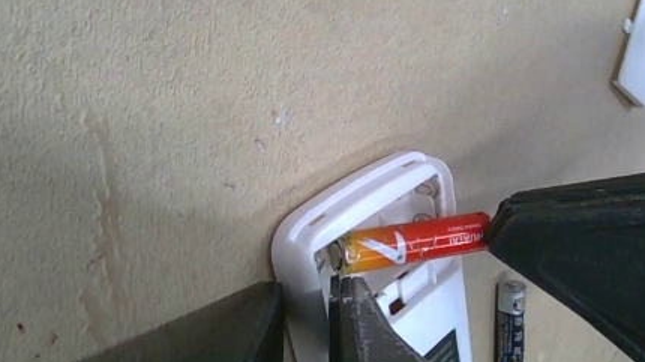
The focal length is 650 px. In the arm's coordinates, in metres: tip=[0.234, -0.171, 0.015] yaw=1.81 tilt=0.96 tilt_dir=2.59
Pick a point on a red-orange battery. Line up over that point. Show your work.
Red-orange battery: at (390, 245)
Spot straight below the gripper: (315, 288)
Offset right in the image ≈ 0.019 m
Offset up in the image ≈ 0.007 m
Image right, in the arm's axes = (cos(yaw), sin(yaw)) = (cos(1.81), sin(1.81)) = (-0.237, 0.972)
Image up, in the arm's axes = (-sin(yaw), cos(yaw)) = (-0.972, -0.237)
Move = offset right × image right + offset up × image up = 0.019 × (-0.237, 0.972) + 0.007 × (-0.972, -0.237) = (-0.011, 0.017) m
Target = tip + move = (0.234, -0.171) + (-0.011, 0.017) = (0.223, -0.154) m
Length of the move = √((-0.011)² + 0.017²) = 0.02025 m
Lined up to begin with (within 0.02 m)? 0.02025 ≥ 0.02, so no
